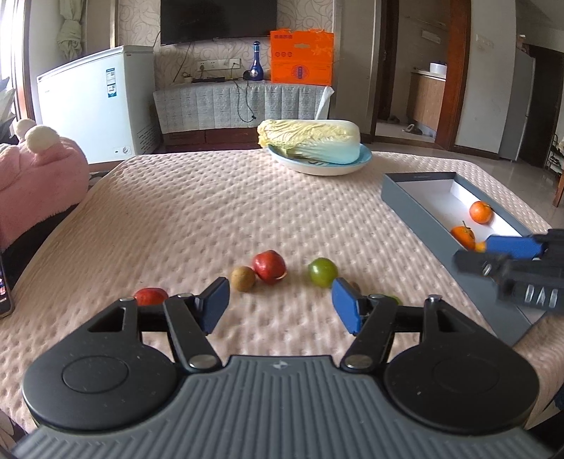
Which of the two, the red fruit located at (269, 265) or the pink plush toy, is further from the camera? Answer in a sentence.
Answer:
The pink plush toy is more distant.
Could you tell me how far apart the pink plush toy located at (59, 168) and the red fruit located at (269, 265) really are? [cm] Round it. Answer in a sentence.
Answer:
I'd say 35 cm.
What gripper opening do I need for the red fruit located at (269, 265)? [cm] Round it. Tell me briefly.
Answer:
Looks like 3 cm.
